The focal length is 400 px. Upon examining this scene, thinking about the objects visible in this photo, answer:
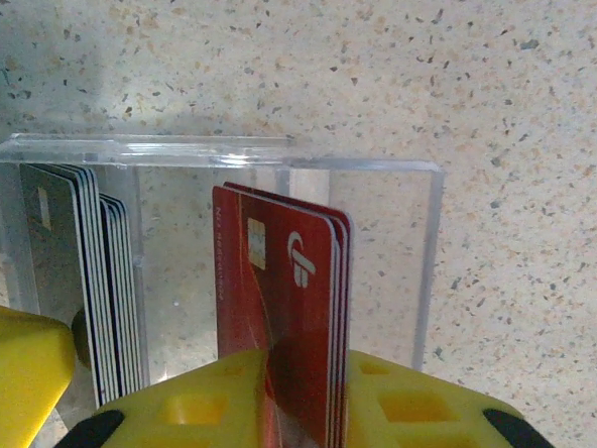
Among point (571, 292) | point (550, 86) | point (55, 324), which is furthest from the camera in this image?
point (571, 292)

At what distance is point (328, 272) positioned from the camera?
2.63 inches

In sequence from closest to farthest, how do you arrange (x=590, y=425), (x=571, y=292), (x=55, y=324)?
1. (x=55, y=324)
2. (x=571, y=292)
3. (x=590, y=425)

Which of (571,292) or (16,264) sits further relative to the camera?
(571,292)

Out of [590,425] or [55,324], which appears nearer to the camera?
[55,324]

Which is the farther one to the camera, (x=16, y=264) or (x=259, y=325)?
(x=16, y=264)

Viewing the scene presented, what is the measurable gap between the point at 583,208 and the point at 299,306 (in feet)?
0.51

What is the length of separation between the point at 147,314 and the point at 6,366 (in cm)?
7.1

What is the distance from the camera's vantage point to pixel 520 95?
0.15m

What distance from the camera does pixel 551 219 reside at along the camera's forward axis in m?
0.17

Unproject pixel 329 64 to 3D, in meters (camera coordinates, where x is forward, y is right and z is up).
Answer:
(0.137, 0.011, 0.056)

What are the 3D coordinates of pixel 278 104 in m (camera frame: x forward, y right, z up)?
(0.137, -0.007, 0.042)

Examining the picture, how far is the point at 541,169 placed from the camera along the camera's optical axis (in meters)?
0.16

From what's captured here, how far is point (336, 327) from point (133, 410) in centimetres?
3.6

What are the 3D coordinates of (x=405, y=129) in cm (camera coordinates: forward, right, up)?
(14.7, 4.0, 3.5)

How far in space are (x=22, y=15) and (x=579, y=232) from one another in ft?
0.73

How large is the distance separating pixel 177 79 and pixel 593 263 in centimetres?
19.0

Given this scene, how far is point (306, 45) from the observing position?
13.4cm

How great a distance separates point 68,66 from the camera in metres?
0.12

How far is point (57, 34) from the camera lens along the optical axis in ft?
0.40

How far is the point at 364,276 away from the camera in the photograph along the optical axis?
15.9cm

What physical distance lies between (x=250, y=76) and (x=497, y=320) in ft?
0.48

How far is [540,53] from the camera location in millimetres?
149
